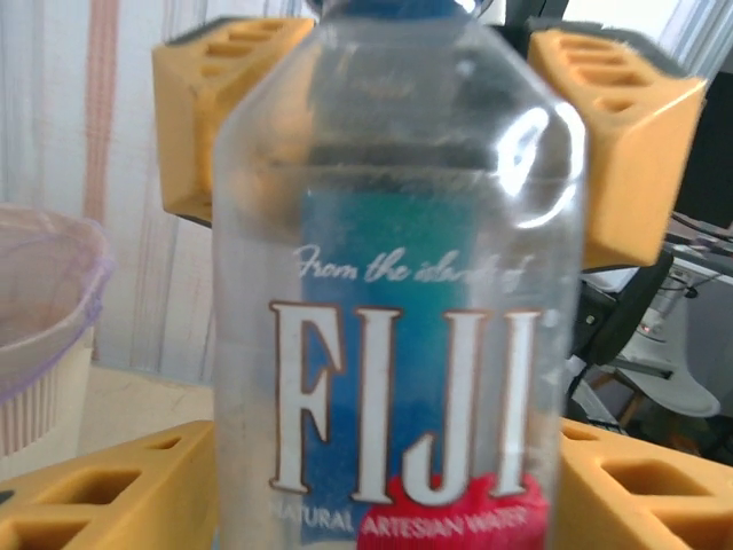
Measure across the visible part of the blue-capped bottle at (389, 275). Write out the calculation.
True span ≈ 5.0 cm
Edge pixels: (214, 275), (576, 275)
Span in pixels = 576 − 214 = 362 px
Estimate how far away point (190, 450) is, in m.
0.077
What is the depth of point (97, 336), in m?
0.748
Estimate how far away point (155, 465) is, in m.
0.070
